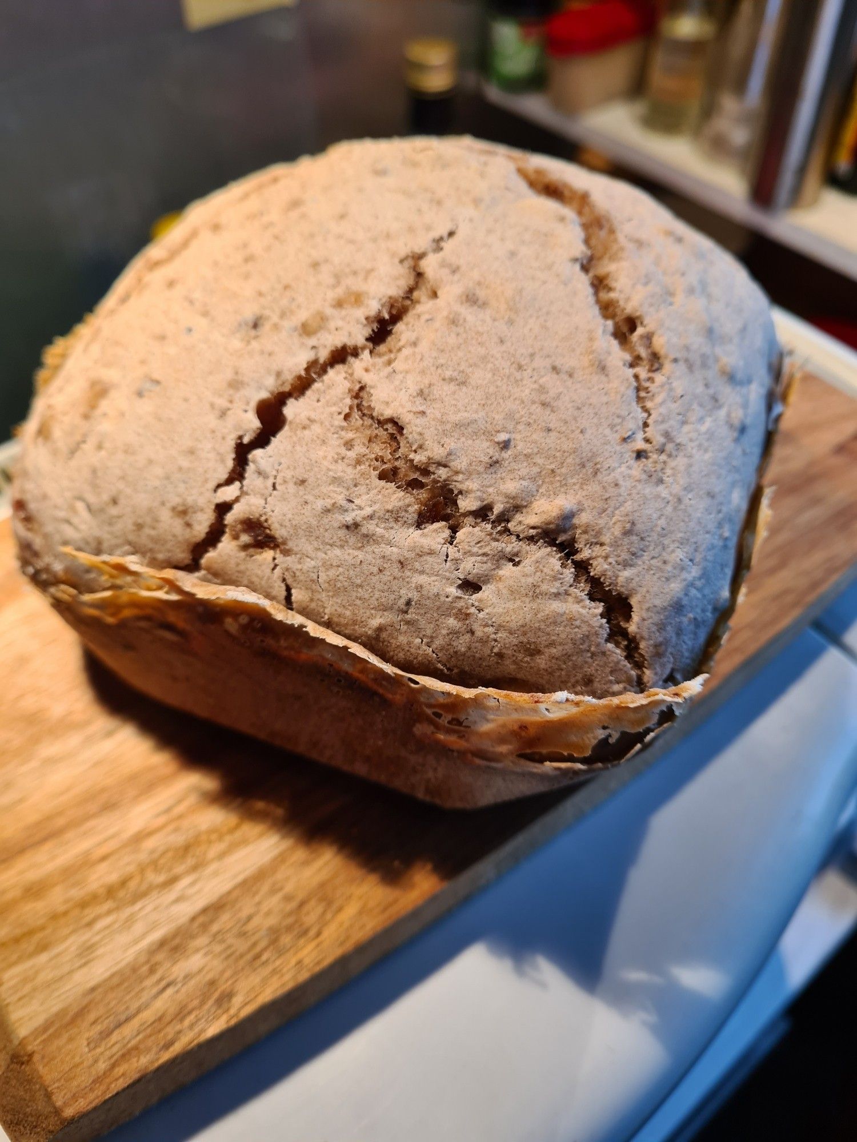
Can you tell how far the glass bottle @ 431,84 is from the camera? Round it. In camera coordinates, the glass bottle @ 431,84 has a depth of 64 cm.
